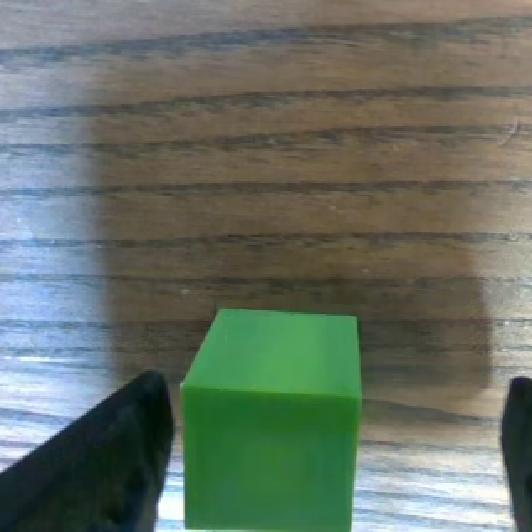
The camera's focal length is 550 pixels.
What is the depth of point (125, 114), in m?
0.095
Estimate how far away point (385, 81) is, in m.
0.094
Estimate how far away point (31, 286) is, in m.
0.102
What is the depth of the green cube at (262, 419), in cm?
7.9
